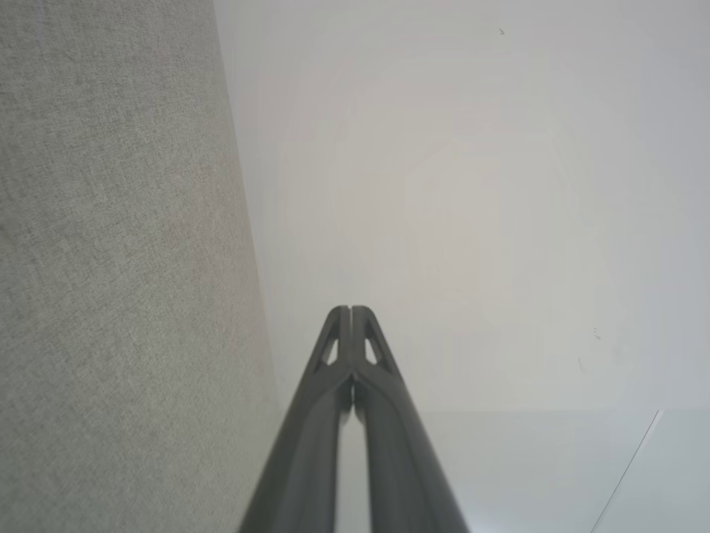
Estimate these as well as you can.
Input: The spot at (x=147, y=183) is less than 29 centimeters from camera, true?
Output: Yes.
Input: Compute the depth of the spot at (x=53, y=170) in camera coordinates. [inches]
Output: 6.3 inches.
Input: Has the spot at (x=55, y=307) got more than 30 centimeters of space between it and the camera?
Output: No.
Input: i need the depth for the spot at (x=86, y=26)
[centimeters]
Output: 18.2 centimeters.
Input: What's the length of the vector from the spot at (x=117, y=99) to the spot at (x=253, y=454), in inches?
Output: 14.7 inches.
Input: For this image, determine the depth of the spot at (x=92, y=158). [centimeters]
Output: 18.2 centimeters.
